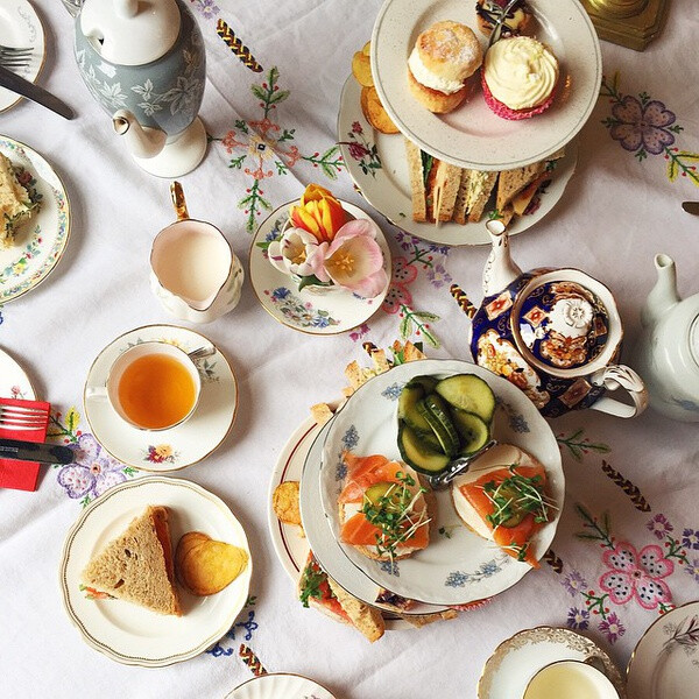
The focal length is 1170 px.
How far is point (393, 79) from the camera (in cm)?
100.0
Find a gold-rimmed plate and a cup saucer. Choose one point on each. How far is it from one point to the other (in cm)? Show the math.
Gold-rimmed plate: pixel (134, 620), depth ≈ 108.6 cm
Cup saucer: pixel (179, 435), depth ≈ 110.4 cm
Offset in the image plane ≈ 17.5 cm
Depth offset = 110.4 - 108.6 = 1.8 cm
Total distance = √(offset in the image plane² + depth offset²) = √(17.5² + 1.8²) = 17.6 cm
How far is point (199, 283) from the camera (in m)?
1.114
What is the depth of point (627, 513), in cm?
111.5
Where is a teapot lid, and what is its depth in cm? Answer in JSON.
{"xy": [566, 323], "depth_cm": 97.5}
